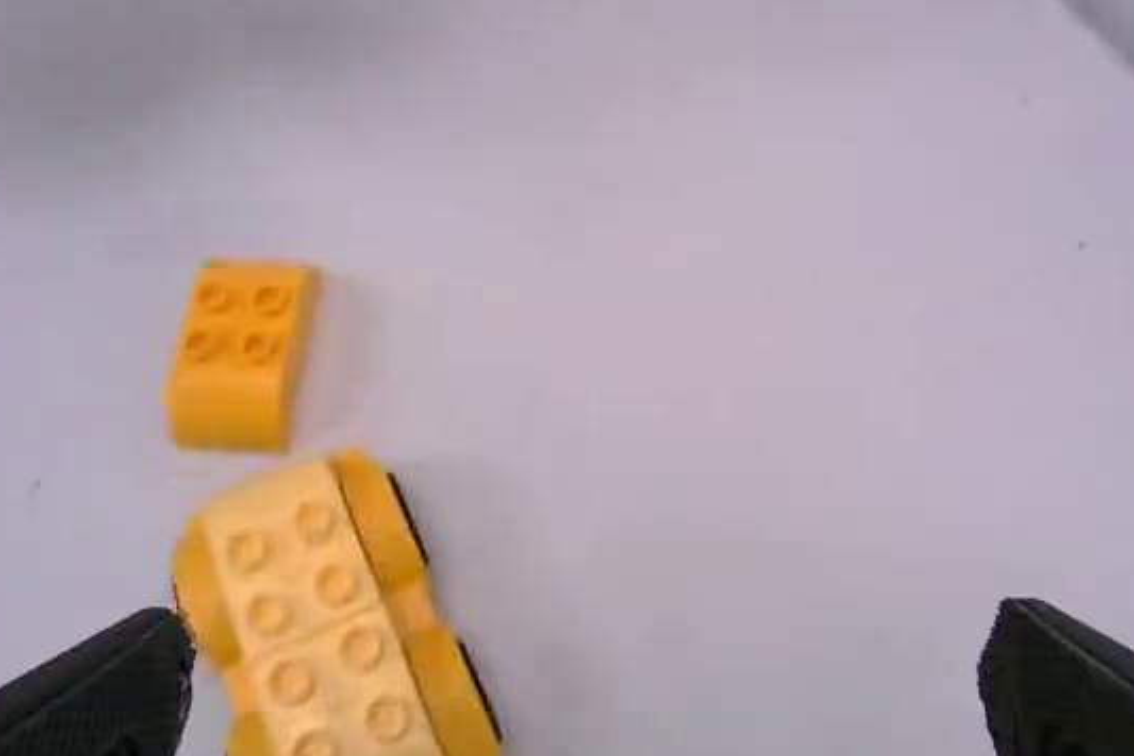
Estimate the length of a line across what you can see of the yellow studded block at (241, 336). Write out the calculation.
Actual size: about 5.6 cm
Edge pixels: (221, 445), (256, 263)
Size in the image = sqrt((256 - 221)^2 + (445 - 263)^2) = 185 px
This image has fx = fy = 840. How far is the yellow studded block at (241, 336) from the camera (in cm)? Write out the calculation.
Depth = focal length * actual size / size in the image = 840 * 5.6 / 185 = 25.4 cm
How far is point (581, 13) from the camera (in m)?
0.348
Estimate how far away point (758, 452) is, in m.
0.260
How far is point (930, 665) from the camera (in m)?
0.233
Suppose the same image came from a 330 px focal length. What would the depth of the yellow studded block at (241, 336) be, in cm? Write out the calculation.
Depth = focal length * actual size / size in the image = 330 * 5.6 / 185 = 10.0 cm
